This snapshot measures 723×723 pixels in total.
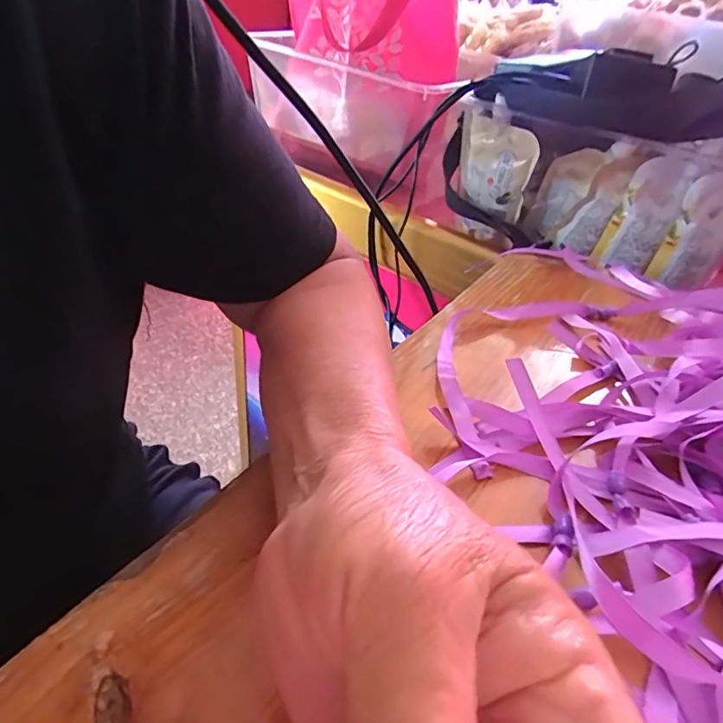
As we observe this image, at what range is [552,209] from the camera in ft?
1.722

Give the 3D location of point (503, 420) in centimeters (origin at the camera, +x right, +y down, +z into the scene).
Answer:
(7.6, 3.1, 27.1)

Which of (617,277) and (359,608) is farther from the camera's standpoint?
(617,277)

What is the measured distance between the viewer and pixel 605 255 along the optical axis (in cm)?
50.7

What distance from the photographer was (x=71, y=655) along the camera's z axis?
0.572ft

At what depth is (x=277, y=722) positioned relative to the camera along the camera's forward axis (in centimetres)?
16.2

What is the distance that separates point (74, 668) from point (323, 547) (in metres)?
0.122

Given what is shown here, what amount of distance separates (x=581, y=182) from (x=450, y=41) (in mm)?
255

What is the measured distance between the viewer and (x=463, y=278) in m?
0.546

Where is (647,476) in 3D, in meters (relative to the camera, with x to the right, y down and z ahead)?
(0.136, 0.055, 0.243)

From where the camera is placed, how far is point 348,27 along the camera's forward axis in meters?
0.581

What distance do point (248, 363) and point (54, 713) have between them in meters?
0.798

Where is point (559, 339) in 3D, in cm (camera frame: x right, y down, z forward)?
(13.5, -1.5, 34.7)

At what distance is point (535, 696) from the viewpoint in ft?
0.321

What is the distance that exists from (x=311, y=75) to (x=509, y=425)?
544mm

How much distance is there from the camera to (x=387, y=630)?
9.4 centimetres

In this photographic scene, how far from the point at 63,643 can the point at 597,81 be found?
0.544 metres

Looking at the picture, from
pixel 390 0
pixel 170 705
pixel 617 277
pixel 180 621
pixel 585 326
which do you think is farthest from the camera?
pixel 390 0

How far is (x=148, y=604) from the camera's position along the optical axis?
19.0cm

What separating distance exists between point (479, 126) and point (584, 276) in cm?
20.1

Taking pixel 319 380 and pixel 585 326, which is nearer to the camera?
pixel 319 380

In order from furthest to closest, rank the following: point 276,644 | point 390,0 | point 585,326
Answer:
point 390,0
point 585,326
point 276,644

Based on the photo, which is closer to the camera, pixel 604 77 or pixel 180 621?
pixel 180 621
